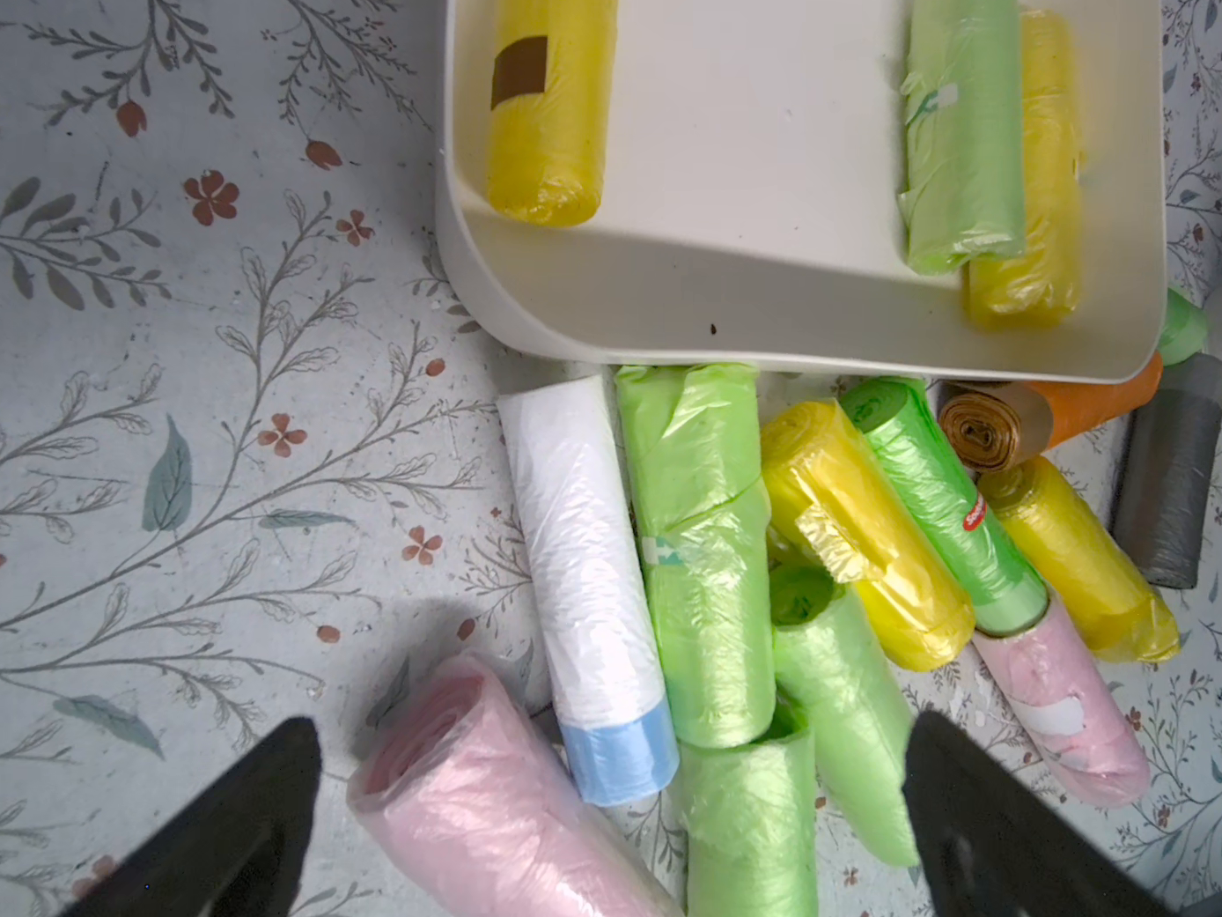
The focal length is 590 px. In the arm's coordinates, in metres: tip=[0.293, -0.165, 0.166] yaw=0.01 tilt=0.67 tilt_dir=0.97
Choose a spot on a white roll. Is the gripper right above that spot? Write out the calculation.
White roll: pixel (570, 495)
Going straight down, the gripper lands at: (449, 572)
Gap right in the picture ~ 0.033 m
Gap up in the picture ~ 0.030 m
Picture right, in the arm's axes = (cos(yaw), sin(yaw)) = (cos(0.01), sin(0.01)) = (1.000, 0.010)
Picture up, in the arm's axes = (-sin(yaw), cos(yaw)) = (-0.010, 1.000)
Move = gap right * picture right + gap up * picture up = 0.033 * (1.000, 0.010) + 0.030 * (-0.010, 1.000) = (0.033, 0.030) m
Target = tip + move = (0.293, -0.165) + (0.033, 0.030) = (0.326, -0.135) m
Distance to move = sqrt(0.033**2 + 0.030**2) = 0.045 m
Lined up (within 0.02 m)? 0.045 >= 0.02, so no
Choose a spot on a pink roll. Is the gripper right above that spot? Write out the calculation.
Pink roll: pixel (1040, 664)
Going straight down, the gripper lands at: (449, 572)
Gap right in the picture ~ 0.288 m
Gap up in the picture ~ -0.060 m
Picture right, in the arm's axes = (cos(yaw), sin(yaw)) = (cos(0.01), sin(0.01)) = (1.000, 0.010)
Picture up, in the arm's axes = (-sin(yaw), cos(yaw)) = (-0.010, 1.000)
Move = gap right * picture right + gap up * picture up = 0.288 * (1.000, 0.010) + (-0.060) * (-0.010, 1.000) = (0.289, -0.057) m
Target = tip + move = (0.293, -0.165) + (0.289, -0.057) = (0.582, -0.222) m
Distance to move = sqrt(0.289**2 + (-0.057)**2) = 0.295 m
Lined up (within 0.02 m)? 0.295 >= 0.02, so no
